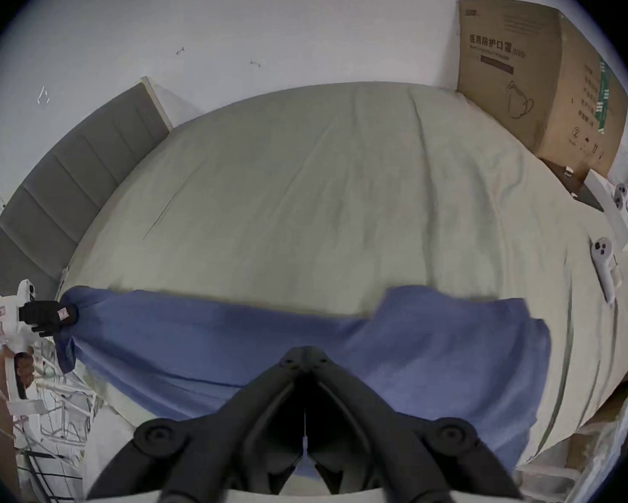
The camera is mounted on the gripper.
Input: what is distance between the spot at pixel (203, 399) and the spot at pixel (368, 90)
[cm]
Output: 92.5 centimetres.
Input: Which is at less depth: the spot at pixel (375, 255) or the spot at pixel (368, 90)?
Output: The spot at pixel (375, 255).
Input: Find the distance between the spot at pixel (328, 246) and the camera. [cm]
Output: 24.7 centimetres.
